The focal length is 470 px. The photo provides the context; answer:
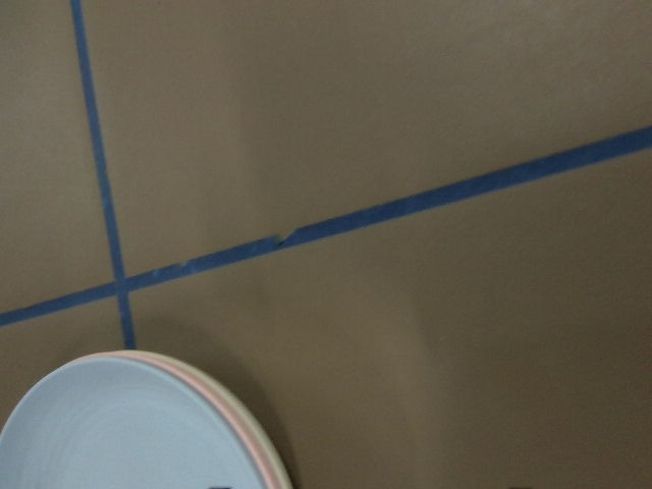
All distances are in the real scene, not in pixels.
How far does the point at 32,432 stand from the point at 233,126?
0.25 metres

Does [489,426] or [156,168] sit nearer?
[489,426]

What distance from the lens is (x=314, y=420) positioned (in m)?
0.28

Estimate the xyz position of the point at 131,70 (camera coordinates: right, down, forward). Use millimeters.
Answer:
(-137, -121, 331)

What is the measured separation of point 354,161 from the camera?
10.88 inches

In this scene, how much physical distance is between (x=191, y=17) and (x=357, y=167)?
6.26 inches

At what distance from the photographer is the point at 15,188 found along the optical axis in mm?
362

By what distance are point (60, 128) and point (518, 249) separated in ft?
1.08

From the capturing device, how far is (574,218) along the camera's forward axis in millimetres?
235

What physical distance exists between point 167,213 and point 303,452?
17.5 cm

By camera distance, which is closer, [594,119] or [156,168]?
[594,119]

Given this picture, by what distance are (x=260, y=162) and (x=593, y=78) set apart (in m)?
0.19

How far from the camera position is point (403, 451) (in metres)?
0.26

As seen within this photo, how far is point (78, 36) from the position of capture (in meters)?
0.35

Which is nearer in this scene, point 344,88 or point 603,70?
point 603,70

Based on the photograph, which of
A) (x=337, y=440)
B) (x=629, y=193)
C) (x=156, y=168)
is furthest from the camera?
(x=156, y=168)

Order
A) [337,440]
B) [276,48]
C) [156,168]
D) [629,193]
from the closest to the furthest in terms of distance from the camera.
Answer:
[629,193], [337,440], [276,48], [156,168]

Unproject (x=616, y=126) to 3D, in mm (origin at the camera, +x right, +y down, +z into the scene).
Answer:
(143, -57, 231)

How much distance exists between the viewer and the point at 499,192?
24.7 centimetres

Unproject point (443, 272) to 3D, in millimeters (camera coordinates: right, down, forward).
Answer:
(63, 16, 255)

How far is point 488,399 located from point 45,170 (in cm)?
34.3

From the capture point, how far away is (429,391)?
25.5cm

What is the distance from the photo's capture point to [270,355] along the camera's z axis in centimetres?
28.7
